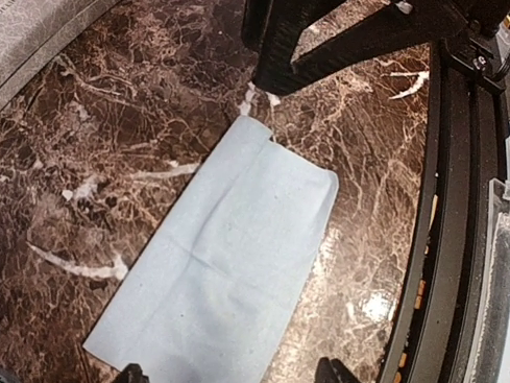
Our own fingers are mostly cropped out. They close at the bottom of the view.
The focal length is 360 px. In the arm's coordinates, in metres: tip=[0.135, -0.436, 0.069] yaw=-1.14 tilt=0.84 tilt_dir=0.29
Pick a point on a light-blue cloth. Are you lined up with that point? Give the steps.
Light-blue cloth: pixel (198, 313)
Spot straight below the gripper: (214, 365)
Offset right in the image ≈ -0.007 m
Offset up in the image ≈ 0.023 m
Image right, in the arm's axes = (cos(yaw), sin(yaw)) = (cos(-1.14), sin(-1.14)) = (0.418, -0.909)
Image up, in the arm's axes = (-sin(yaw), cos(yaw)) = (0.909, 0.418)
Move = offset right × image right + offset up × image up = -0.007 × (0.418, -0.909) + 0.023 × (0.909, 0.418) = (0.018, 0.016) m
New position = tip + move = (0.135, -0.436) + (0.018, 0.016) = (0.153, -0.420) m
Length of the move = √(0.018² + 0.016²) = 0.024 m
Lined up (within 0.02 m)? 0.024 ≥ 0.02, so no
